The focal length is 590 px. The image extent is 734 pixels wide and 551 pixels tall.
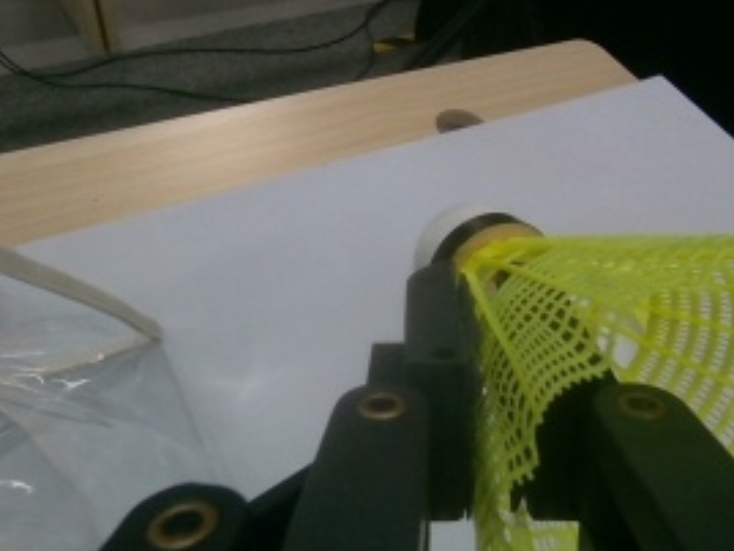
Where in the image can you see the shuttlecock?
(688, 331)

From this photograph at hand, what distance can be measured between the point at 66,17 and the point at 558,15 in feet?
4.065

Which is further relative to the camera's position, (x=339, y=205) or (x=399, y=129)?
(x=399, y=129)

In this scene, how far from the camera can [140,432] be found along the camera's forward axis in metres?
0.309

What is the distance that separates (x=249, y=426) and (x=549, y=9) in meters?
1.461

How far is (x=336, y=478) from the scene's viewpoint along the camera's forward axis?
6.1 cm

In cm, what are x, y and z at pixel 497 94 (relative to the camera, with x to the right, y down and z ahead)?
(12.8, -17.7, 56.8)

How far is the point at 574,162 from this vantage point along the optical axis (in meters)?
0.495

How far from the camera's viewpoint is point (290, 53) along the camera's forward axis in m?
1.647

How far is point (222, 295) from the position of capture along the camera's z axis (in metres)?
0.366

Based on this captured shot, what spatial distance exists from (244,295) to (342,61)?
143.5 centimetres

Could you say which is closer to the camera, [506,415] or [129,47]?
[506,415]

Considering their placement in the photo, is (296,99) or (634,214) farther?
(296,99)

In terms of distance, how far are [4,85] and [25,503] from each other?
1391 mm

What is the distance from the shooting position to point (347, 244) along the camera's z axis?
1.324 ft

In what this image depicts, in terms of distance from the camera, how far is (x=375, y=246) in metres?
0.406

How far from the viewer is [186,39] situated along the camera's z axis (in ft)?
5.253

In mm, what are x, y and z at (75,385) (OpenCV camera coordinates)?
(-149, 57, 318)
